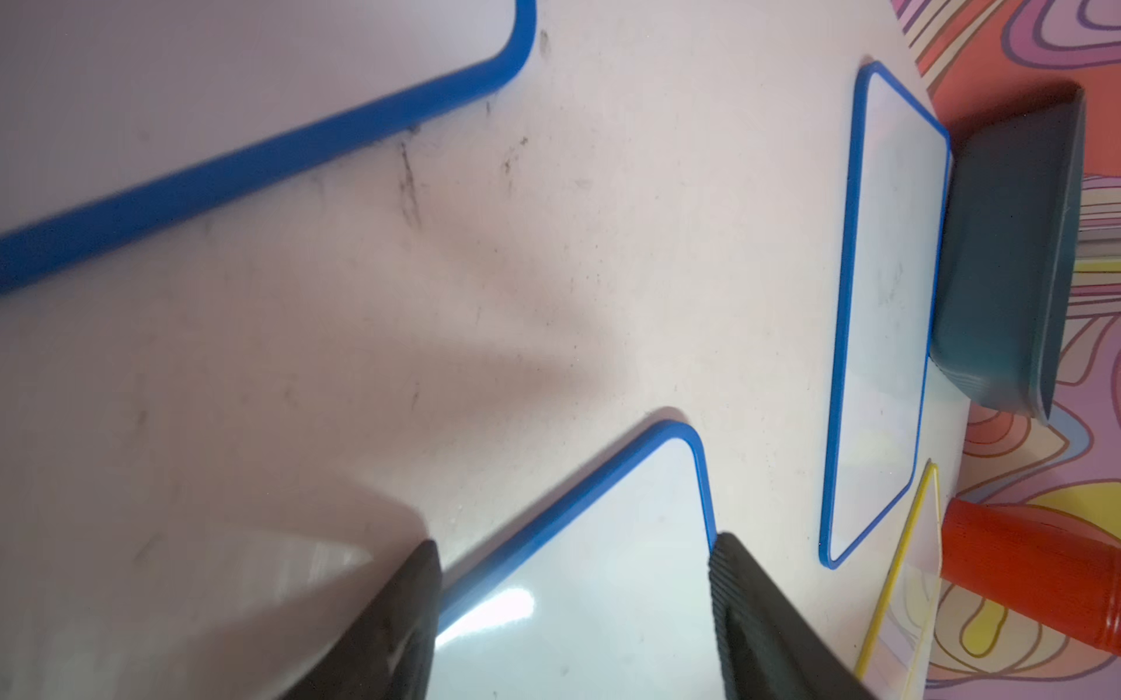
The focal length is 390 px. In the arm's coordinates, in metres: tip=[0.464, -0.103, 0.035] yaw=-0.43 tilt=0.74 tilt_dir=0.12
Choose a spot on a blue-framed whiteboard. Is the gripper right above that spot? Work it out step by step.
Blue-framed whiteboard: pixel (173, 103)
Spot straight below the gripper: (518, 526)
Gap right in the image ≈ -0.063 m
Gap up in the image ≈ 0.090 m
Image right, in the arm's axes = (cos(yaw), sin(yaw)) = (cos(-0.43), sin(-0.43)) = (0.909, -0.417)
Image up, in the arm's axes = (-sin(yaw), cos(yaw)) = (0.417, 0.909)
Move = gap right · image right + gap up · image up = -0.063 · (0.909, -0.417) + 0.090 · (0.417, 0.909) = (-0.020, 0.108) m
Target = tip + move = (0.464, -0.103) + (-0.020, 0.108) = (0.444, 0.005) m
Distance to move = √((-0.020)² + 0.108²) = 0.110 m
Lined up (within 0.02 m)? 0.110 ≥ 0.02, so no
